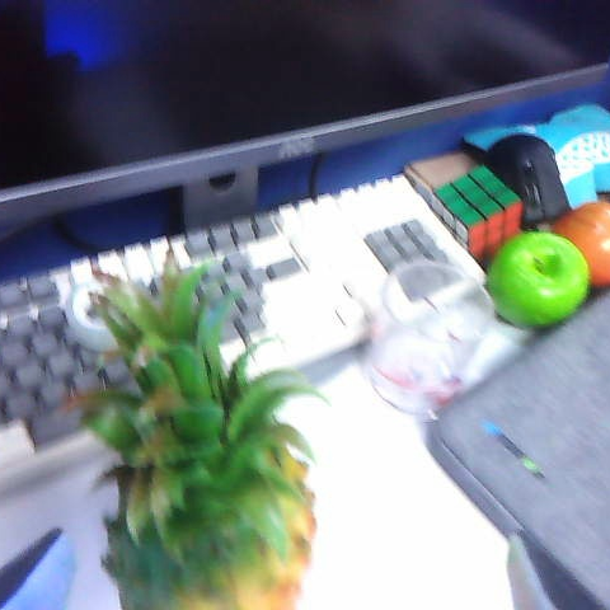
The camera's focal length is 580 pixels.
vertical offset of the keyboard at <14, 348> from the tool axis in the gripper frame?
down by 12.3 centimetres
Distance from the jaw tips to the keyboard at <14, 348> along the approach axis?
24.3 centimetres
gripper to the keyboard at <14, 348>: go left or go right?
left
